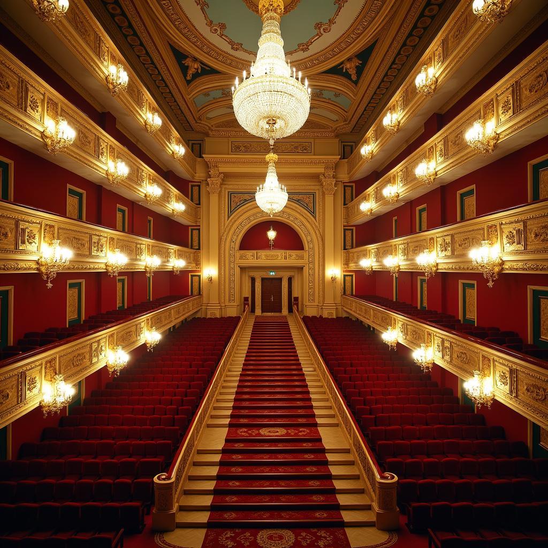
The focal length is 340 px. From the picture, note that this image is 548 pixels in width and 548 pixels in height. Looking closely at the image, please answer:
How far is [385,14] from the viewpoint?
1105cm

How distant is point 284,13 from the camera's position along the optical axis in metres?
10.9

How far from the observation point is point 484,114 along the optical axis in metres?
6.86

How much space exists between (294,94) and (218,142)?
1312 centimetres

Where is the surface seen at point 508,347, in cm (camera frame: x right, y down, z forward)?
(443, 139, 652)

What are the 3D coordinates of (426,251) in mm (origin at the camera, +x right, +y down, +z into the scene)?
(4057, -606, 9180)

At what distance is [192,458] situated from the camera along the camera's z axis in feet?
24.1

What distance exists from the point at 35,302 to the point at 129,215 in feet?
17.8

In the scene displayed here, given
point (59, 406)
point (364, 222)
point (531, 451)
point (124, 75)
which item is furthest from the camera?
point (364, 222)

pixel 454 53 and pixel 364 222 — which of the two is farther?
pixel 364 222

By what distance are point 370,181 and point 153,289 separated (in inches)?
486

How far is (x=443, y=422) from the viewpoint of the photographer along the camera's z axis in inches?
319

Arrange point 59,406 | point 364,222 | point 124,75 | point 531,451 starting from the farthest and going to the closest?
point 364,222
point 124,75
point 531,451
point 59,406

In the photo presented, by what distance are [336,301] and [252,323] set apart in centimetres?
475

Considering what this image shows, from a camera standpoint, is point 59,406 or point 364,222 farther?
point 364,222

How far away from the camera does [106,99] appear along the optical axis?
9.57 m

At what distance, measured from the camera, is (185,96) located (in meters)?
15.5

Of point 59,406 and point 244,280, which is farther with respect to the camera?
point 244,280

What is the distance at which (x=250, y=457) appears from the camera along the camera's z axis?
297 inches

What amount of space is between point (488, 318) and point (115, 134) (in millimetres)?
12051

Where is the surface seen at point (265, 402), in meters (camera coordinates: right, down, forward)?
(-0.24, 3.66, 9.84)

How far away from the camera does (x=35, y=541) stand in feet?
16.1

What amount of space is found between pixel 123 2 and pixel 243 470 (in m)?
13.0
